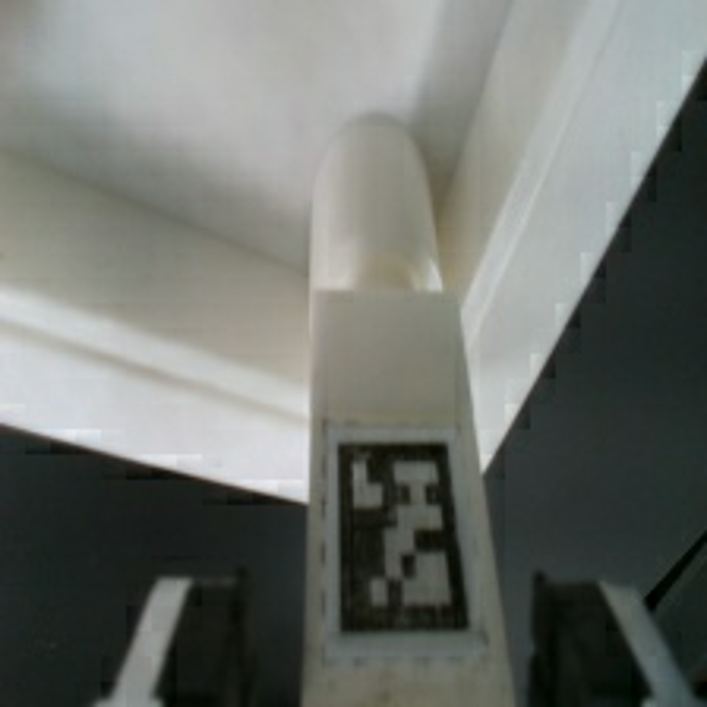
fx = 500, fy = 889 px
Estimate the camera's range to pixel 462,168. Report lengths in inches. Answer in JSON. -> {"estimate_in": 5}
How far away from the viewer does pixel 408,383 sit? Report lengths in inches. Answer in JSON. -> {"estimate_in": 3}
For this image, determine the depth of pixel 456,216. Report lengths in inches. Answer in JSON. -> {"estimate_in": 5}
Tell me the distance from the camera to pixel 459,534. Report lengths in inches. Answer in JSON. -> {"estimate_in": 3}
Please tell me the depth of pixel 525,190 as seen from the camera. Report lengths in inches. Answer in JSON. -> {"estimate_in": 4}
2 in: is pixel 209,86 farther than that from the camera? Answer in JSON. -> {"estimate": true}
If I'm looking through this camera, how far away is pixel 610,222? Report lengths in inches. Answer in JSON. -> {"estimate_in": 4}
